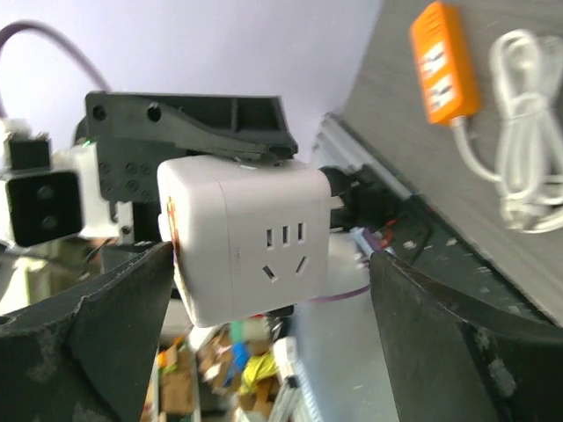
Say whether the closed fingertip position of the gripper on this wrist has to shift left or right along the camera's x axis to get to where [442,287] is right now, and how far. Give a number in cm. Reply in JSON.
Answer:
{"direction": "right", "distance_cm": 4.8}

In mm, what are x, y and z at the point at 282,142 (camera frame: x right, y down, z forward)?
(0, -26, 143)

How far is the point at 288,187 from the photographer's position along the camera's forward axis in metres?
0.137

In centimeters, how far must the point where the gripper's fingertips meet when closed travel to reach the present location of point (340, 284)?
56.0

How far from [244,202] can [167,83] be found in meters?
0.635

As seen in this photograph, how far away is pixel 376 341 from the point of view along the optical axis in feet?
1.926

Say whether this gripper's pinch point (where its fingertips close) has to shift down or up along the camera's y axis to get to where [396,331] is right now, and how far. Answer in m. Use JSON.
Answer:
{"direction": "down", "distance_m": 0.020}

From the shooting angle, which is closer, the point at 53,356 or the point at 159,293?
the point at 53,356

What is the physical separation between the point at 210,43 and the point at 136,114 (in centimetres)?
55.0

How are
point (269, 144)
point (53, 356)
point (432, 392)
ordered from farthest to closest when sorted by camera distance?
point (269, 144), point (432, 392), point (53, 356)

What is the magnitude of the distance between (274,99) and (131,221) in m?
0.111

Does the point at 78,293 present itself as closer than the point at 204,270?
Yes

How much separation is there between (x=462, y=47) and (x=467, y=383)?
1.601 feet

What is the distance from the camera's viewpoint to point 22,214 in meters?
0.203

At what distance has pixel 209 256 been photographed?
13.1 centimetres

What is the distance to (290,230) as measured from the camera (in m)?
0.141

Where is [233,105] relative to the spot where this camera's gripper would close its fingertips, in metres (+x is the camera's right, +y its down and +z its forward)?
(-0.020, -0.071, 0.045)

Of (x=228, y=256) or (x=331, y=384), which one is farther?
(x=331, y=384)

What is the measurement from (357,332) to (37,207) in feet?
1.786

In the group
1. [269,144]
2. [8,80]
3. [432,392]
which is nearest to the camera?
[432,392]

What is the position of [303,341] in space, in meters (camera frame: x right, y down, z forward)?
(0.046, 0.285, 0.829)

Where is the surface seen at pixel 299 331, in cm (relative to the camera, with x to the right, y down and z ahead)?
(4.0, 27.2, 85.2)

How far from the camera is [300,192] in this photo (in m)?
0.139

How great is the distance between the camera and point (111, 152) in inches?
8.23

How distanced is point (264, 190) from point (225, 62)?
630mm

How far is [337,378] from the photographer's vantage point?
0.686m

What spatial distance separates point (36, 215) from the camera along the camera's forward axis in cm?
21.0
